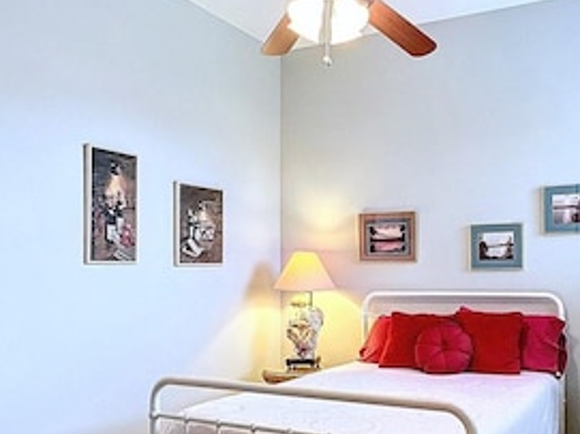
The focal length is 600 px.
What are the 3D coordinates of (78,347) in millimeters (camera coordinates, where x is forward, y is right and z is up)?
(3231, -1042, -684)

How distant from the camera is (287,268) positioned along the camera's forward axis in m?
4.21

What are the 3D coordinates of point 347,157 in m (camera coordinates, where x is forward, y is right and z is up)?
(4.35, 0.44, 0.41)

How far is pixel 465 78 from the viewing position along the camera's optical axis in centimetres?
390

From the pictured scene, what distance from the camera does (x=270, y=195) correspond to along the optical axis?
15.0ft

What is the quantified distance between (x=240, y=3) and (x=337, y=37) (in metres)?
1.65

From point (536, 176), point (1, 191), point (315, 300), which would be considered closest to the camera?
point (1, 191)

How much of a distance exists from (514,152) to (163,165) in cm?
213

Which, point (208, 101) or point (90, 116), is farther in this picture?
point (208, 101)

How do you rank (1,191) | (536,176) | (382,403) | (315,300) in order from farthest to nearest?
(315,300) → (536,176) → (1,191) → (382,403)

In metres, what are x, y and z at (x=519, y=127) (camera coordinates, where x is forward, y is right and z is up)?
(3.67, 1.45, 0.56)

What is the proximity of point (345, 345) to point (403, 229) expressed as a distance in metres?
0.93

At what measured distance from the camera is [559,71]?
3560mm

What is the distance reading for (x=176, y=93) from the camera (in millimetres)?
3917

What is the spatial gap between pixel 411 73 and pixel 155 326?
7.60ft

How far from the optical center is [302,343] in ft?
13.1

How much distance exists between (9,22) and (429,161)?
237 cm

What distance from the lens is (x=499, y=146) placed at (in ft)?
12.2

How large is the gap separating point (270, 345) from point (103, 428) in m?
1.45

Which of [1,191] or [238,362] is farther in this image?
[238,362]

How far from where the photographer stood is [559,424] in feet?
9.91

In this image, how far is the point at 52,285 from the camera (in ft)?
10.4

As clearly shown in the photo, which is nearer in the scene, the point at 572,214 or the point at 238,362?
the point at 572,214
